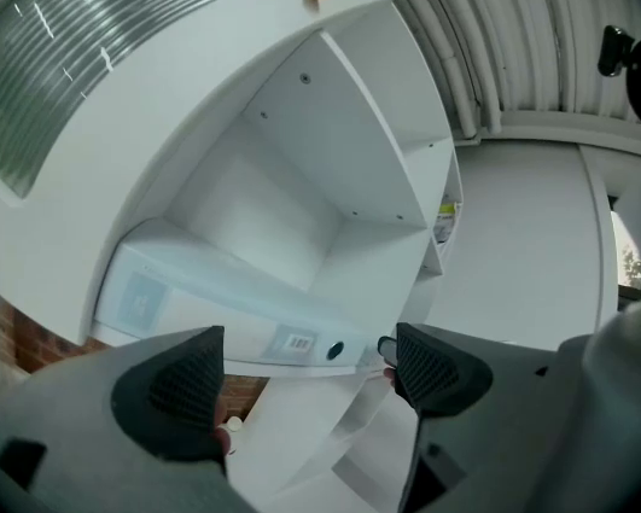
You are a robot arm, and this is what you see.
I need to know which of the point at (x=203, y=351) and the point at (x=333, y=342) is farther from the camera.
(A) the point at (x=203, y=351) (B) the point at (x=333, y=342)
(B) the point at (x=333, y=342)
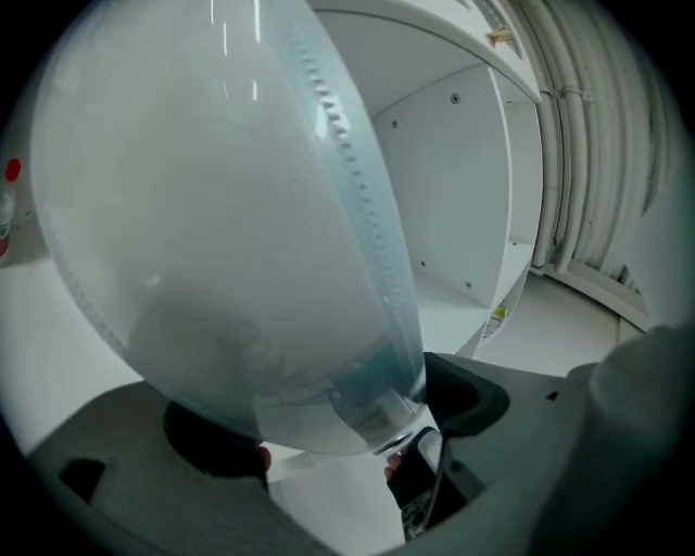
I need to know which of the point at (x=397, y=140) and the point at (x=494, y=250) is farther from the camera.
(A) the point at (x=397, y=140) (B) the point at (x=494, y=250)
(A) the point at (x=397, y=140)
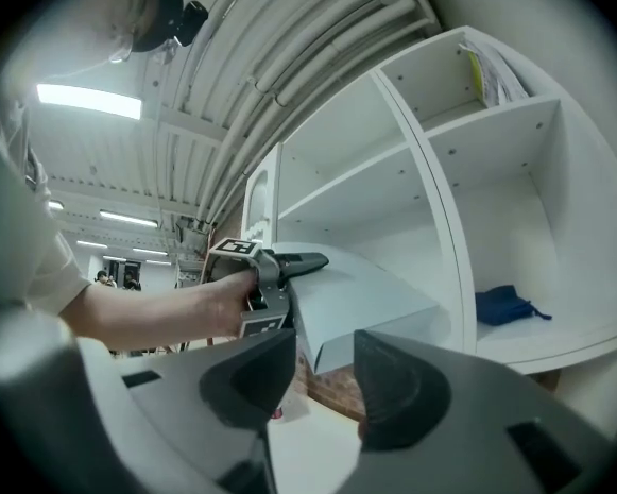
I need to know which of the point at (x=323, y=160) and the point at (x=186, y=199) is farther from the camera.
(A) the point at (x=186, y=199) (B) the point at (x=323, y=160)
(A) the point at (x=186, y=199)
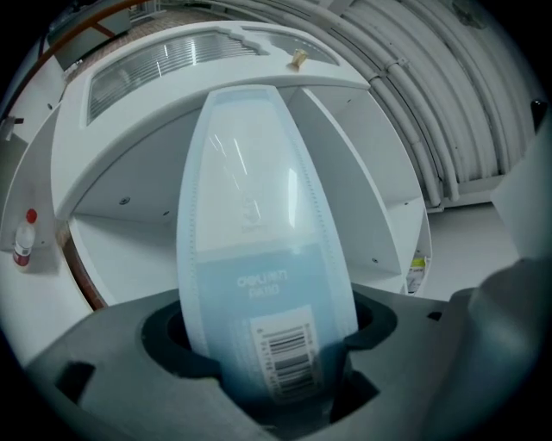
I need to know which of the point at (x=269, y=142) and the point at (x=160, y=164) is farther from the camera.
(A) the point at (x=269, y=142) (B) the point at (x=160, y=164)
(B) the point at (x=160, y=164)
